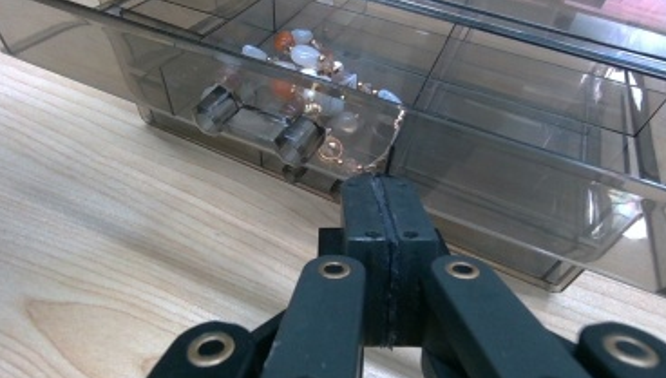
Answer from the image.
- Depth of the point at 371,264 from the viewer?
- 7.9 cm.
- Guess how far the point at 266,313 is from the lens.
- 16.1 cm.
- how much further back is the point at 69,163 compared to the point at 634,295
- 3.3 cm.
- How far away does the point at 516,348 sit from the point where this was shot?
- 5.2 cm.
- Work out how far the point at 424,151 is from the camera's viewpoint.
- 10.9 cm.
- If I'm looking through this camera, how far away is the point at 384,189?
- 9.7 cm.
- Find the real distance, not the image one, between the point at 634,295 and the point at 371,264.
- 16.3 cm.
